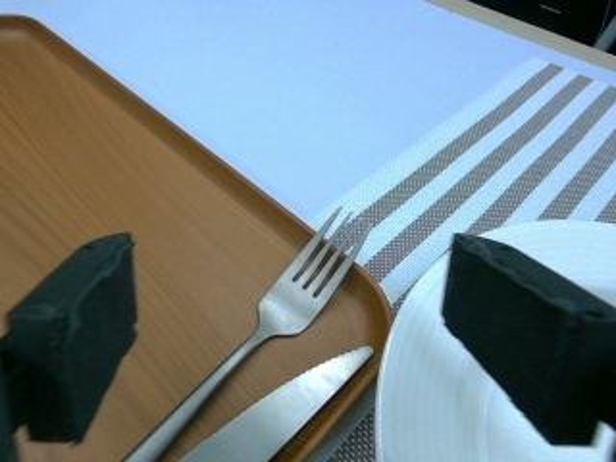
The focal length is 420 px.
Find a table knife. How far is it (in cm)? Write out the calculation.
Location: (255, 436)
Opposite edges: (270, 396), (295, 430)
Size in the image = √((295 - 270)² + (430 - 396)²) = 42 px
True size ≈ 1.5 cm
Depth = focal length · true size / size in the image = 420 · 1.5 / 42 = 15.0 cm
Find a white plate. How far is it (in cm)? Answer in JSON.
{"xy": [447, 418], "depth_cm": 13.2}
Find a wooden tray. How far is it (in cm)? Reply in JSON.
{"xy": [14, 160], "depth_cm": 23.8}
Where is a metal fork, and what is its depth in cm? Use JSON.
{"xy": [301, 293], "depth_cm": 18.5}
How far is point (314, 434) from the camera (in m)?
0.15
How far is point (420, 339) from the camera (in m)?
0.14
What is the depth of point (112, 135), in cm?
25.6
